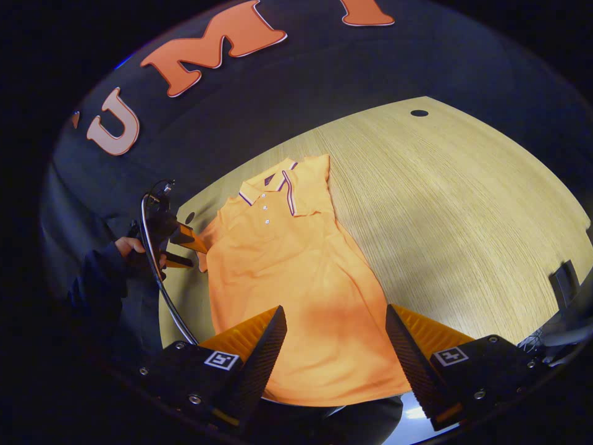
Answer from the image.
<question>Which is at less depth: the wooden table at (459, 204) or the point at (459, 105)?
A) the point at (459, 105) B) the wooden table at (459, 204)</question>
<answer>B)</answer>
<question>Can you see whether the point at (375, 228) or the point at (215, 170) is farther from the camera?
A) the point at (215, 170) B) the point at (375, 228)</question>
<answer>A)</answer>
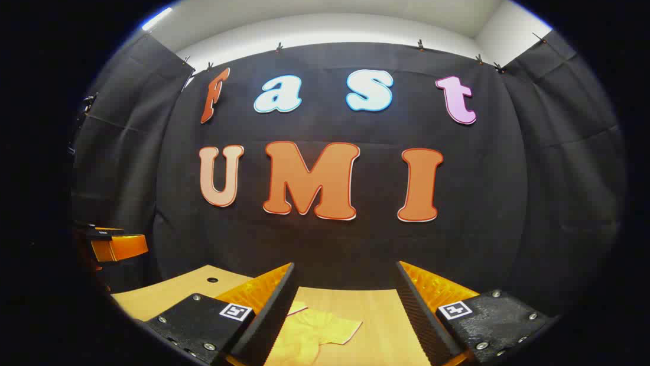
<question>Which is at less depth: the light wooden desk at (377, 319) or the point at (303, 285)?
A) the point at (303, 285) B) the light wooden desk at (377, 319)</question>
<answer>B)</answer>
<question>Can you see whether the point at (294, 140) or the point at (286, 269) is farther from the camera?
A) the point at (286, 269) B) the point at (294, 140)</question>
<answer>B)</answer>
